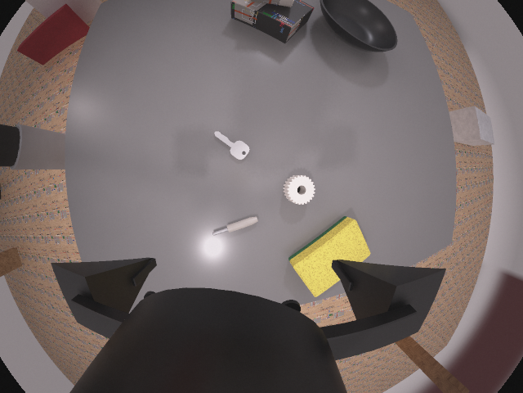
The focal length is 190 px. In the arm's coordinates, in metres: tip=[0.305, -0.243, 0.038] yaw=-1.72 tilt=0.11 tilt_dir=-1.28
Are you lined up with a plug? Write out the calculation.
Plug: pixel (238, 225)
Spot straight below the gripper: (239, 222)
Gap right in the image ~ -0.002 m
Gap up in the image ~ -0.002 m
Image right, in the arm's axes = (cos(yaw), sin(yaw)) = (cos(-1.72), sin(-1.72)) = (-0.149, -0.989)
Image up, in the arm's axes = (-sin(yaw), cos(yaw)) = (0.989, -0.149)
Move = gap right * image right + gap up * image up = -0.002 * (-0.149, -0.989) + (-0.002) * (0.989, -0.149) = (-0.002, 0.002) m
Target = tip + move = (0.305, -0.243) + (-0.002, 0.002) = (0.303, -0.241) m
Length of the move = sqrt((-0.002)**2 + 0.002**2) = 0.003 m
Lined up (within 0.02 m)? 0.003 < 0.02, so yes
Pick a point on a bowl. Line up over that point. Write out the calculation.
Bowl: pixel (359, 24)
Spot straight below the gripper: (239, 222)
Gap right in the image ~ 0.190 m
Gap up in the image ~ 0.315 m
Image right, in the arm's axes = (cos(yaw), sin(yaw)) = (cos(-1.72), sin(-1.72)) = (-0.149, -0.989)
Image up, in the arm's axes = (-sin(yaw), cos(yaw)) = (0.989, -0.149)
Move = gap right * image right + gap up * image up = 0.190 * (-0.149, -0.989) + 0.315 * (0.989, -0.149) = (0.283, -0.235) m
Target = tip + move = (0.305, -0.243) + (0.283, -0.235) = (0.588, -0.478) m
Length of the move = sqrt(0.283**2 + (-0.235)**2) = 0.368 m
Already lined up (within 0.02 m)? 0.368 >= 0.02, so no
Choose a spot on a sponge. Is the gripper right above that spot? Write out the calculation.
Sponge: pixel (327, 250)
Spot straight below the gripper: (239, 222)
Gap right in the image ~ 0.095 m
Gap up in the image ~ -0.031 m
Image right, in the arm's axes = (cos(yaw), sin(yaw)) = (cos(-1.72), sin(-1.72)) = (-0.149, -0.989)
Image up, in the arm's axes = (-sin(yaw), cos(yaw)) = (0.989, -0.149)
Move = gap right * image right + gap up * image up = 0.095 * (-0.149, -0.989) + (-0.031) * (0.989, -0.149) = (-0.045, -0.089) m
Target = tip + move = (0.305, -0.243) + (-0.045, -0.089) = (0.260, -0.332) m
Length of the move = sqrt((-0.045)**2 + (-0.089)**2) = 0.100 m
Lined up (within 0.02 m)? 0.100 >= 0.02, so no
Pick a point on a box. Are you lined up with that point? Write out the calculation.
Box: pixel (272, 17)
Spot straight below the gripper: (239, 222)
Gap right in the image ~ 0.033 m
Gap up in the image ~ 0.242 m
Image right, in the arm's axes = (cos(yaw), sin(yaw)) = (cos(-1.72), sin(-1.72)) = (-0.149, -0.989)
Image up, in the arm's axes = (-sin(yaw), cos(yaw)) = (0.989, -0.149)
Move = gap right * image right + gap up * image up = 0.033 * (-0.149, -0.989) + 0.242 * (0.989, -0.149) = (0.234, -0.069) m
Target = tip + move = (0.305, -0.243) + (0.234, -0.069) = (0.539, -0.312) m
Length of the move = sqrt(0.234**2 + (-0.069)**2) = 0.244 m
Lined up (within 0.02 m)? 0.244 >= 0.02, so no
